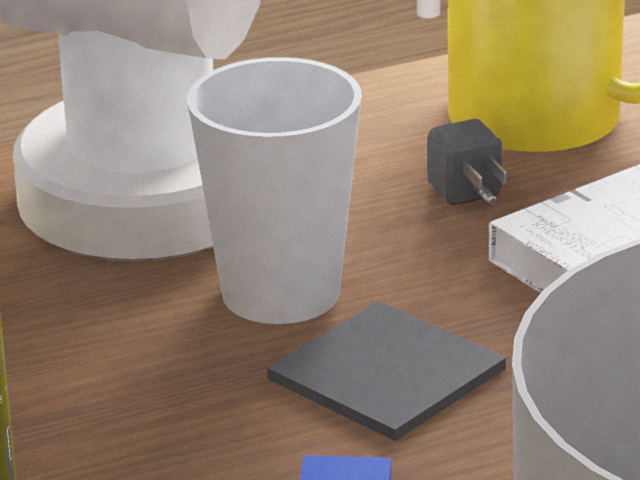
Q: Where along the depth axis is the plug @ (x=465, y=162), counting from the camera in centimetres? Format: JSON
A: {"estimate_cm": 122.8}
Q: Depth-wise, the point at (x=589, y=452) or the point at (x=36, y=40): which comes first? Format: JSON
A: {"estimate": "point at (x=589, y=452)"}
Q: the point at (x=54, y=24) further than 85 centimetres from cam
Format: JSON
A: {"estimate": true}
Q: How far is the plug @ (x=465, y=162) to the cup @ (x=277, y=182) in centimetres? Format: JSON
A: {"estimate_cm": 14.9}
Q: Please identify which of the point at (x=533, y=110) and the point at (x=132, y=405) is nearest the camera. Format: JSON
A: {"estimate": "point at (x=132, y=405)"}
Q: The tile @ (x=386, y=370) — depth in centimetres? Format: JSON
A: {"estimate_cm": 110.7}
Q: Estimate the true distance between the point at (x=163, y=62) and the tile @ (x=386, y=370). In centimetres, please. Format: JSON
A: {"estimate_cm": 18.4}
